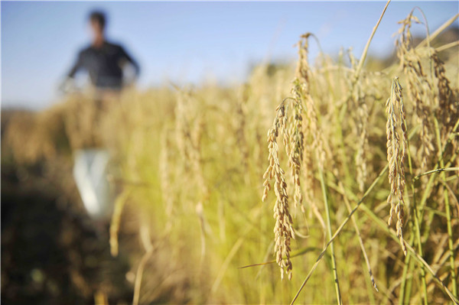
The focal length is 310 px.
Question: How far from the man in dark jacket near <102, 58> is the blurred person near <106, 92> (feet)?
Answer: 0.9

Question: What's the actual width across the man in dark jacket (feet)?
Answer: 1.7

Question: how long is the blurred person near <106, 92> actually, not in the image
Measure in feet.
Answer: 5.7

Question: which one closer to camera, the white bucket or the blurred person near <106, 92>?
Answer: white bucket

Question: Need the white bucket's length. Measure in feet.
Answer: 1.5

